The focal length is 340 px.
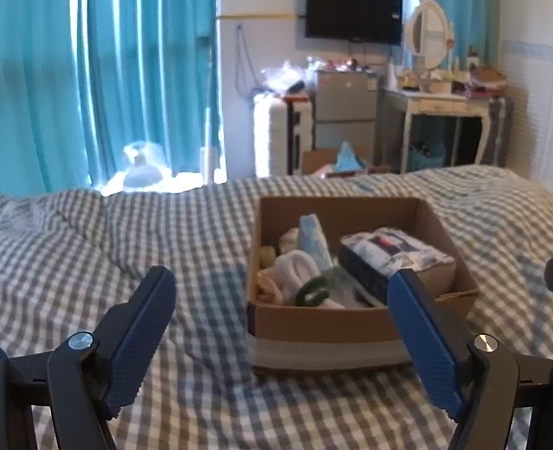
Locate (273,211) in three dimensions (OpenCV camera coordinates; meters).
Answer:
(-0.003, -0.016, 0.417)

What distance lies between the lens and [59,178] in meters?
1.52

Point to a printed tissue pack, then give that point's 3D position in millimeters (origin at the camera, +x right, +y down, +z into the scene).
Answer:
(397, 254), at (115, 30, 314)

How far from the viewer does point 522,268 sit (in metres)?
0.36

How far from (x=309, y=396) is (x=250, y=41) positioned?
208.1 centimetres

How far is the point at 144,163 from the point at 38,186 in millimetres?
572

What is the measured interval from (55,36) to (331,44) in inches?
66.39

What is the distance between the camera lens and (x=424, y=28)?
76.07 inches

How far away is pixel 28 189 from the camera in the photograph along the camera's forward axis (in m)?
1.20

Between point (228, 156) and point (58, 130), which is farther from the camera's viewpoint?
point (228, 156)

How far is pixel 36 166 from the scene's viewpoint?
50.27 inches

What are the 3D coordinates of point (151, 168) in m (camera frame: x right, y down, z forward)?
(-0.627, -0.273, 1.619)

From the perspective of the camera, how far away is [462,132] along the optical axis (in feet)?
7.33

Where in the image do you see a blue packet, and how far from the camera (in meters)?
(315,240), 0.355 meters

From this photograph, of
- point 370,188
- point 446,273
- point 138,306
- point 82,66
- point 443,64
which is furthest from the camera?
point 443,64

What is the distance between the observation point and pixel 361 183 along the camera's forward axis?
668 mm

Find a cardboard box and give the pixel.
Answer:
(324, 324)

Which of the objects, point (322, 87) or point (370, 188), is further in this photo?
point (322, 87)

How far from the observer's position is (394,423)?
0.27 m

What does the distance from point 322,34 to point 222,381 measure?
6.911 ft
